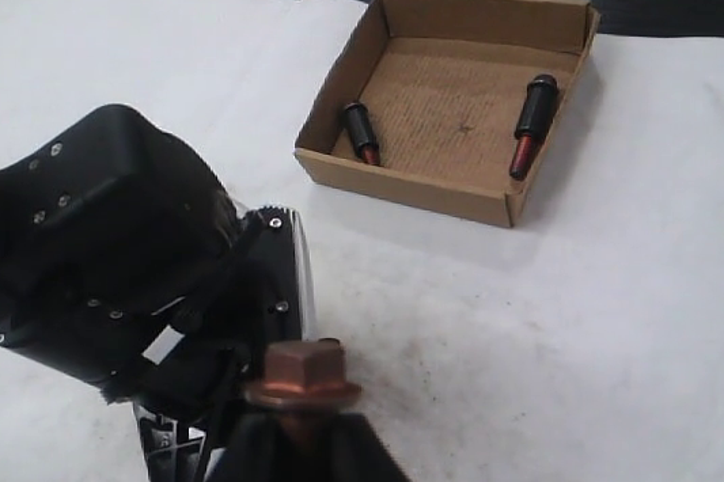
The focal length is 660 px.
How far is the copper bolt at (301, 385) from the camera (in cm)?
11.5
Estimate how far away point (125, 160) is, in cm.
21.7
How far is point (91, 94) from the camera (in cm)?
62.8
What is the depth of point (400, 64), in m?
0.511
